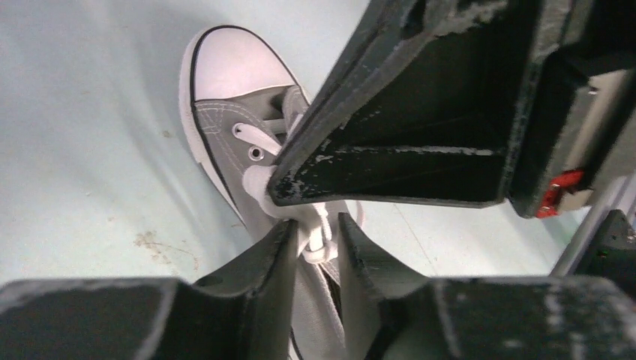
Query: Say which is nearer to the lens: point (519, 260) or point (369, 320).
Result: Pretty sure it's point (369, 320).
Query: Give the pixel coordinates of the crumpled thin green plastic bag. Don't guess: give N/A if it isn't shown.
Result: N/A
